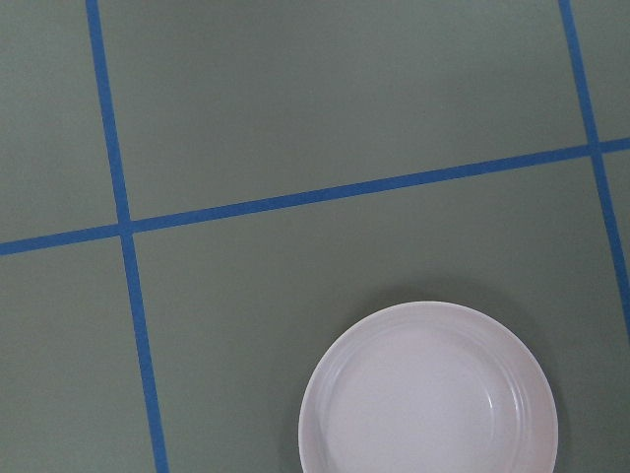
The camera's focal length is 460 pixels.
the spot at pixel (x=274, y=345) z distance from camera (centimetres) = 38.5
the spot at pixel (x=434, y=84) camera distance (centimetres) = 39.7
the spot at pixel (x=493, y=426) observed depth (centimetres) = 37.9
